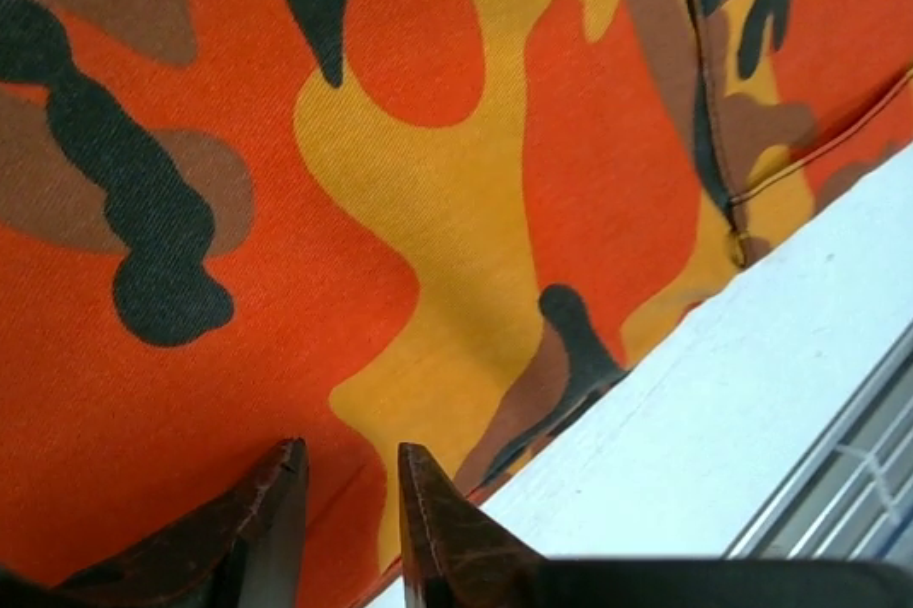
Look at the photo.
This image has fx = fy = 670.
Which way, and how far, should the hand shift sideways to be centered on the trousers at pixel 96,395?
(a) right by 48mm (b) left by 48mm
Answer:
(b) left by 48mm
